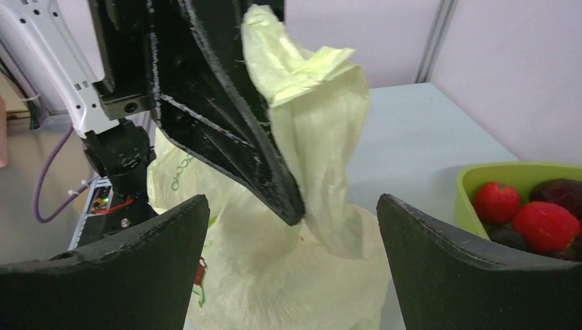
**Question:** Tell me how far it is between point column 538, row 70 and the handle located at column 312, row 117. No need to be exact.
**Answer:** around 68 centimeters

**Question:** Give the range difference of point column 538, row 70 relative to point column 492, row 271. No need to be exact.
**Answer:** around 50 centimeters

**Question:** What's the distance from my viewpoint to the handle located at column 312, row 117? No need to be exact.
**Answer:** around 11 centimeters

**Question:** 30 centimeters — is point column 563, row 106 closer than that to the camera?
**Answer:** no

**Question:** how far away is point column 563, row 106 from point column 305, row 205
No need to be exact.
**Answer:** around 65 centimeters

